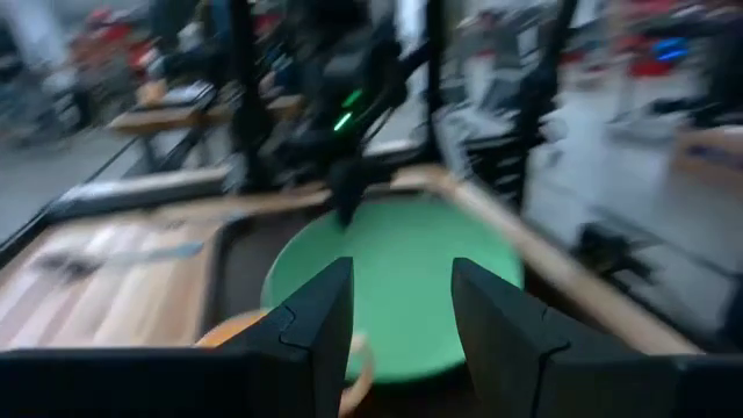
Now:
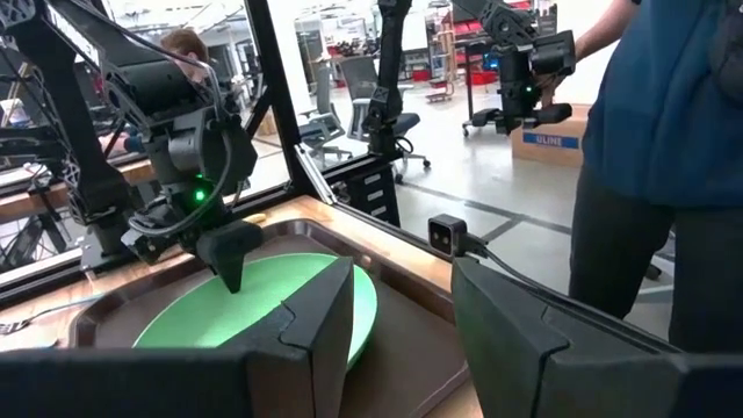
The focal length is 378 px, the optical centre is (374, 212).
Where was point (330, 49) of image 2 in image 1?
[480, 12]
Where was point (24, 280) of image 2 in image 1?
[182, 186]
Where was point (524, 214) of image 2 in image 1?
[666, 237]
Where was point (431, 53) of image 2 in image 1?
[589, 33]
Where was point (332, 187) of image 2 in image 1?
[468, 160]
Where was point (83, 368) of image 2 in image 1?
on the gripper
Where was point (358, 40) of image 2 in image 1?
[510, 7]
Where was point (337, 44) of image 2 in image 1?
[488, 8]
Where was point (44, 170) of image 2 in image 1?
[210, 89]
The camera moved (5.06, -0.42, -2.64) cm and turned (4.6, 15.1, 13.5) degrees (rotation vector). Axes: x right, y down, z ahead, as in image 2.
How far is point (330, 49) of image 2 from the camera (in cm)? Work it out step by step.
Same point in image 1: (480, 12)
Lens distortion: small
Without the rotation = (480, 12) rotated by (-4.6, -15.1, -13.5) degrees = (334, 46)
Parallax in x = 334 - 330 = 4 px, too small to triangulate
Estimated depth: about 479.7 cm
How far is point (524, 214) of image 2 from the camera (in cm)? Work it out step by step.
Same point in image 1: (666, 237)
Lens distortion: small
Without the rotation = (666, 237) rotated by (-4.6, -15.1, -13.5) degrees = (534, 213)
Parallax in x = 534 - 524 = 10 px
Pixels from centre = 534 - 374 = 160 px
Depth = (focal length * move right - pixels from centre * move ahead) / parallax = (378 * 5.06 - 160 * (-2.64)) / 10 = (1912.68 - (-422.4)) / 10 = 2335.08 / 10 = 233.5 cm
